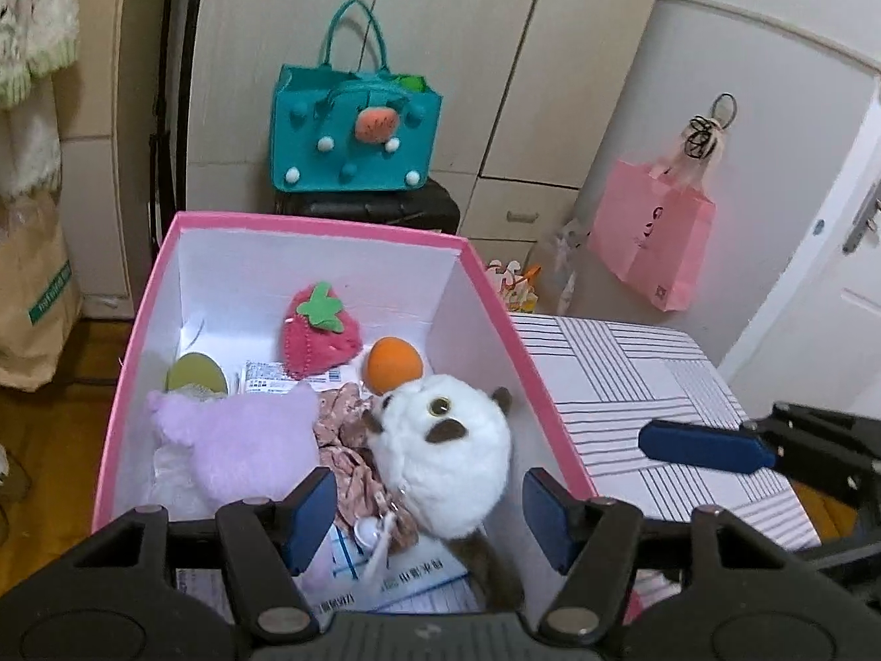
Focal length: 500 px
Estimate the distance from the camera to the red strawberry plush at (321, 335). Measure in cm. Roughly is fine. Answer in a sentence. From the viewpoint of this photo, the red strawberry plush at (321, 335) is 31 cm away.
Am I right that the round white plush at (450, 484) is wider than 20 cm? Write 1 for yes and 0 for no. 0
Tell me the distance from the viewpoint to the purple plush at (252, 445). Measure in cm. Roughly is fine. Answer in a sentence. Seen from the camera, the purple plush at (252, 445) lies at a depth of 20 cm.
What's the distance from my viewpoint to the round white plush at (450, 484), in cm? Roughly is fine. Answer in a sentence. The distance from the camera to the round white plush at (450, 484) comes out to 23 cm.
